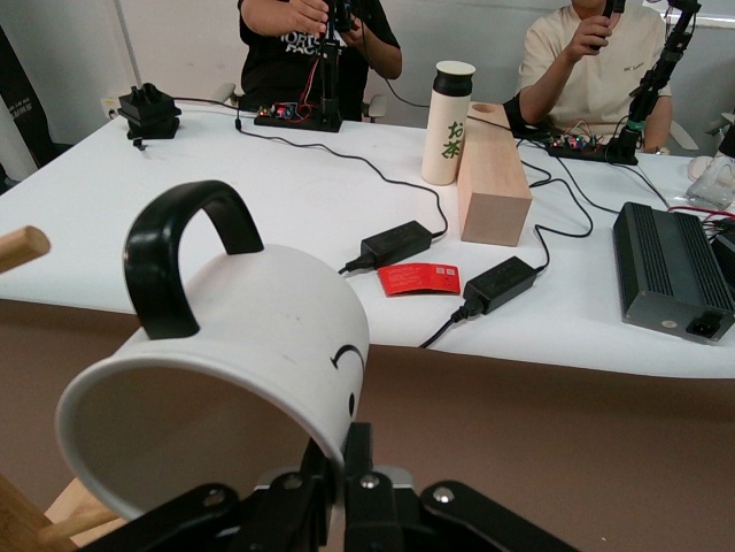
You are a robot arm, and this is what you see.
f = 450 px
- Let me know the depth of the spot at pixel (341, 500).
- about 136 millimetres
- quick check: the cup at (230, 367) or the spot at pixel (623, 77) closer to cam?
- the cup at (230, 367)
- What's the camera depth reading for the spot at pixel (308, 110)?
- about 1042 millimetres
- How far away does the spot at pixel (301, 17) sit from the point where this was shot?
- about 928 millimetres
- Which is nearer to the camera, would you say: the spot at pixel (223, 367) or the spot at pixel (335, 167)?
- the spot at pixel (223, 367)
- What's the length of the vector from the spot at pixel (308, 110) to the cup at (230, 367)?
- about 1027 millimetres
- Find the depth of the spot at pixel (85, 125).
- about 2092 millimetres
